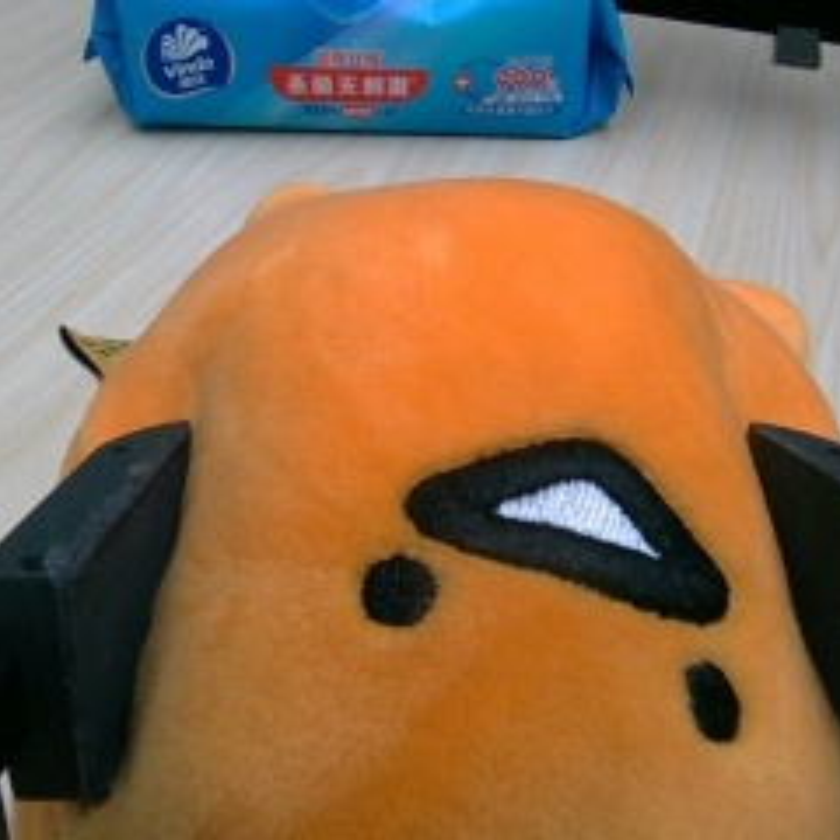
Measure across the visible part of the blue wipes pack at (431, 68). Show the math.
Physical size ≈ 20.4 cm
Opposite edges: (106, 68), (628, 68)
Size in pixels = 628 − 106 = 522 px
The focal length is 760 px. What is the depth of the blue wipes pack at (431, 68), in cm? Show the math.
Depth = focal length × physical size ÷ size in pixels = 760 × 20.4 ÷ 522 = 29.7 cm
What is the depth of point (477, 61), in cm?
28.6
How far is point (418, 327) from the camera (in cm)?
7.9
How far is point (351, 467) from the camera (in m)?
0.08
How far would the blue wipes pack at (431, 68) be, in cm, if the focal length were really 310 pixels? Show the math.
Depth = focal length × physical size ÷ size in pixels = 310 × 20.4 ÷ 522 = 12.1 cm
